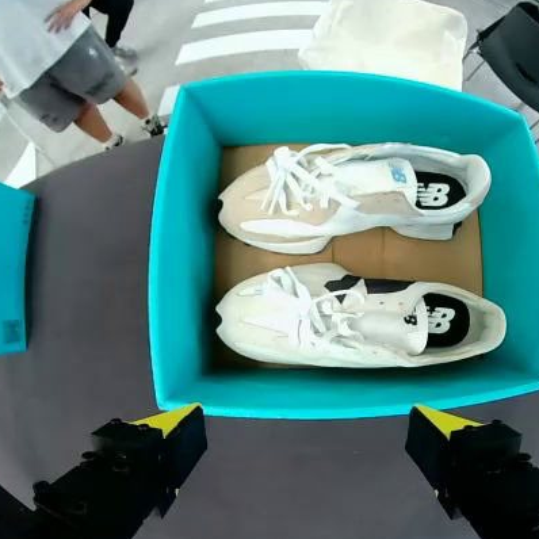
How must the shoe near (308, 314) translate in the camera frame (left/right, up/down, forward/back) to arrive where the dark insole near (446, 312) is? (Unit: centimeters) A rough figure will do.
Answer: 15 to the right, 0 up and 5 forward
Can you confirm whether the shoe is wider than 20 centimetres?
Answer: no
